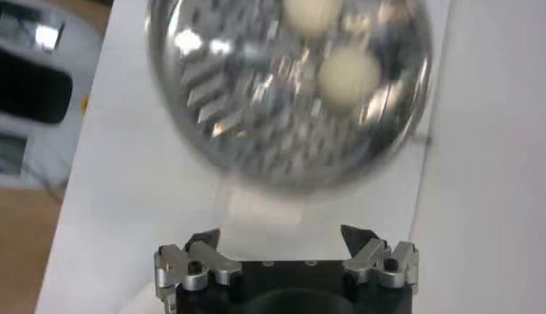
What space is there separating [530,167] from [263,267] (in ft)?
2.07

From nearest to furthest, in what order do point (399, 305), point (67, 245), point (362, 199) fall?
point (399, 305)
point (67, 245)
point (362, 199)

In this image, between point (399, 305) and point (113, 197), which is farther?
point (113, 197)

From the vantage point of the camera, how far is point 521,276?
544 mm

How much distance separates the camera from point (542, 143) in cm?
56.9

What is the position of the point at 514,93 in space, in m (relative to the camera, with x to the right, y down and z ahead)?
(0.454, -0.119, 0.566)

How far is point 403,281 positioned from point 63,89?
39.80 inches

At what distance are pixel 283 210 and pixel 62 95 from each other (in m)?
0.77

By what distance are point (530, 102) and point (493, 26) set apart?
0.16 m

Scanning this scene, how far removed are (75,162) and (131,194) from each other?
93 millimetres

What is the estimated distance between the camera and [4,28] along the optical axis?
882 millimetres

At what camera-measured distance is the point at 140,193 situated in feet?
1.49

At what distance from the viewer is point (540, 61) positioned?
573 mm

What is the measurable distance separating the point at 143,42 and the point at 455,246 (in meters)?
0.63

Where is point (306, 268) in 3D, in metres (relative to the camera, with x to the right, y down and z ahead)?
(0.018, 0.060, 0.161)

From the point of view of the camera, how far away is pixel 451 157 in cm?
54.3

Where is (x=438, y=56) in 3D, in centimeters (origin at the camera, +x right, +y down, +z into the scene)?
(30.9, -18.7, 56.2)

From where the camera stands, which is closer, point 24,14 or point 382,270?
point 382,270

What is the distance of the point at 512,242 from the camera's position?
1.797 feet

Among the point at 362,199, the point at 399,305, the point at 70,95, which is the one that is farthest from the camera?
the point at 70,95

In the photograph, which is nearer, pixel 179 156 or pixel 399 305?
pixel 399 305

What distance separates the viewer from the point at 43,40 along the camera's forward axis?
0.89m

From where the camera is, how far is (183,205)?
0.47 metres
